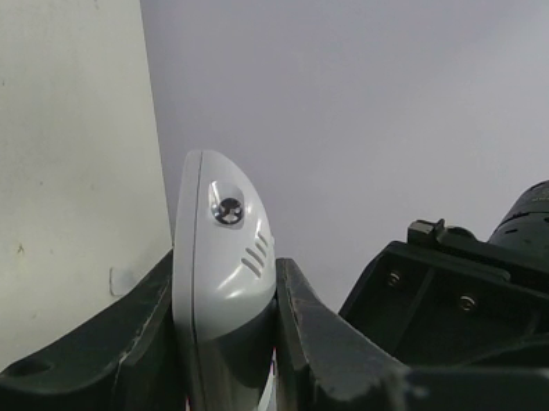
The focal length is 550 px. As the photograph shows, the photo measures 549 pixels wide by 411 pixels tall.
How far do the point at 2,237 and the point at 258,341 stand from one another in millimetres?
297

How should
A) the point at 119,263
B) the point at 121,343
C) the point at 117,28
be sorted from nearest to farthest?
1. the point at 121,343
2. the point at 119,263
3. the point at 117,28

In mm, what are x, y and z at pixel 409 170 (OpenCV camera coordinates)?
(195, -50, 798)

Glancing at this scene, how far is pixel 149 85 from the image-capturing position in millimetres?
748

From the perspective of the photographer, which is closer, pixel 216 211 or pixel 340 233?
pixel 216 211

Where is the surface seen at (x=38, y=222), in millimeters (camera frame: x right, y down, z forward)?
(-177, 12, 401)

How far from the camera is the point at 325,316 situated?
9.9cm

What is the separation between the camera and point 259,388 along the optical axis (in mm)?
123

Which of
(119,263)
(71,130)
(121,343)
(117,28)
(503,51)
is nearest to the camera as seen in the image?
(121,343)

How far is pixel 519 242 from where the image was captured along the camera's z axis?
0.239 metres

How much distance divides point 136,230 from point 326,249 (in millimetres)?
304

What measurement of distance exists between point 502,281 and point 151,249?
0.554 m

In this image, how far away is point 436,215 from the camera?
0.808m

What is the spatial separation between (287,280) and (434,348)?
0.319ft

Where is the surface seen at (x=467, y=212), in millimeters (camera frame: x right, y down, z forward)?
(281, 10, 805)

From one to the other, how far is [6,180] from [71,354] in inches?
12.73

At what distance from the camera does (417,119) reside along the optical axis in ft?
2.577

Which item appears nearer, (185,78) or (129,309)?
(129,309)

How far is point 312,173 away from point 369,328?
0.608 m

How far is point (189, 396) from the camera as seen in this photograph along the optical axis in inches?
4.53

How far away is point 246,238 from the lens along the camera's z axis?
4.17 inches

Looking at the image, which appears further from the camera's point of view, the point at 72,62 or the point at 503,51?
the point at 503,51

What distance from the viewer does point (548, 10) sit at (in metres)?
0.753
